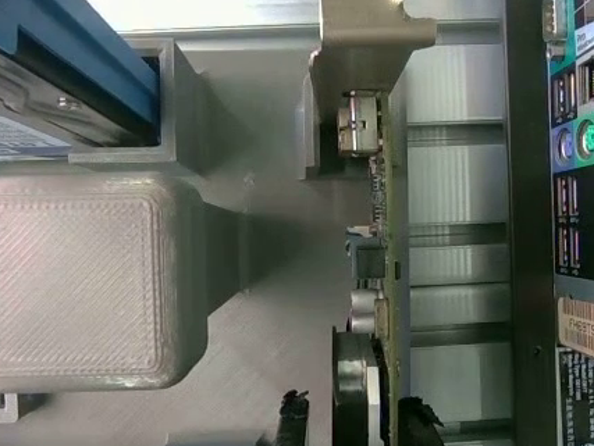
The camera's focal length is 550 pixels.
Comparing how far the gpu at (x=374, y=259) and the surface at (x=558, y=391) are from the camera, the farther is the surface at (x=558, y=391).
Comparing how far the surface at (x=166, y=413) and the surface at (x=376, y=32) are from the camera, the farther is the surface at (x=166, y=413).
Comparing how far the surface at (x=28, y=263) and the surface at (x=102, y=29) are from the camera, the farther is the surface at (x=102, y=29).
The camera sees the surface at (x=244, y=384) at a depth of 21 centimetres.
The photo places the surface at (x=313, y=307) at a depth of 21 centimetres.
